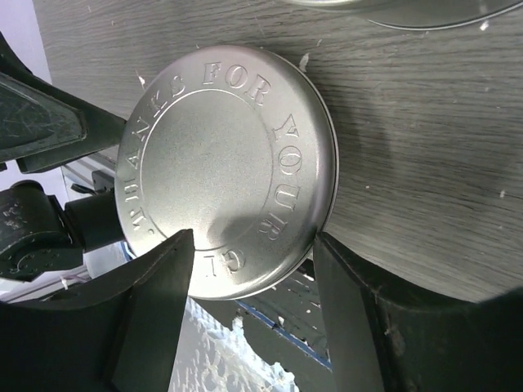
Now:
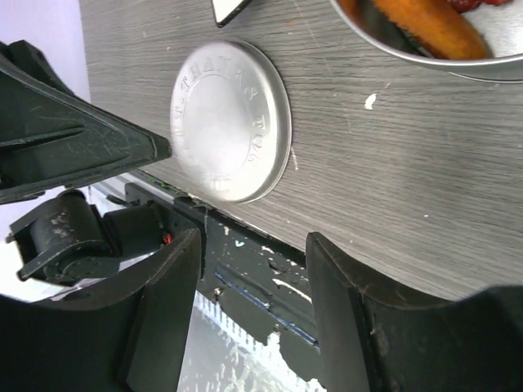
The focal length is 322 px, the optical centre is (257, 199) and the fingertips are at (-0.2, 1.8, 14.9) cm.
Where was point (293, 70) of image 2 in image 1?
[228, 35]
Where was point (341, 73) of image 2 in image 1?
[274, 33]
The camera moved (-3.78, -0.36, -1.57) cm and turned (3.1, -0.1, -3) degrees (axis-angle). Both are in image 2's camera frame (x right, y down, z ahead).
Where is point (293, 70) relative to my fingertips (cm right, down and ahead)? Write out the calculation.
In image 1: (228, 35)
Lens distortion: small
With the camera's turn undone = (228, 35) rotated by (-3.1, 0.1, 3) degrees = (237, 55)
Disparity in x = 237 − 293 = -56 px
Pixels from centre = 237 − 257 = -20 px
Depth = (focal length × move right − pixels from centre × move ahead) ÷ disparity = (322 × (-3.78) − (-20) × (-1.57)) ÷ (-56) = (-1217.16 − 31.4) ÷ (-56) = -1248.56 ÷ (-56) = 22.3 cm
Right of the camera = (x − centre x) × depth ÷ focal length = (293 − 257) × 22.3 ÷ 322 = 2.5 cm
Down from the camera = (y − centre y) × depth ÷ focal length = (70 − 199) × 22.3 ÷ 322 = -8.9 cm
From the fingertips = (right, down, depth) − fingertips = (2.5, -8.9, 22.3) − (-0.2, 1.8, 14.9) = (2.7, -10.7, 7.4) cm
Between the fingers? no
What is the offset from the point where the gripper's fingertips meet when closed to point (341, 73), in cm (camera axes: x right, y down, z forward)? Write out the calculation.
In image 1: (274, 33)
Lens distortion: small
With the camera's turn undone = (274, 33) rotated by (-3.1, 0.1, 3) degrees = (282, 56)
Disparity in x = 282 − 341 = -59 px
Pixels from centre = 282 − 257 = 25 px
Depth = (focal length × move right − pixels from centre × move ahead) ÷ disparity = (322 × (-3.78) − 25 × (-1.57)) ÷ (-59) = (-1217.16 − (-39.25)) ÷ (-59) = -1177.91 ÷ (-59) = 20.0 cm
Right of the camera = (x − centre x) × depth ÷ focal length = (341 − 257) × 20.0 ÷ 322 = 5.2 cm
Down from the camera = (y − centre y) × depth ÷ focal length = (73 − 199) × 20.0 ÷ 322 = -7.8 cm
From the fingertips = (right, down, depth) − fingertips = (5.2, -7.8, 20.0) − (-0.2, 1.8, 14.9) = (5.4, -9.6, 5.1) cm
Between the fingers? no
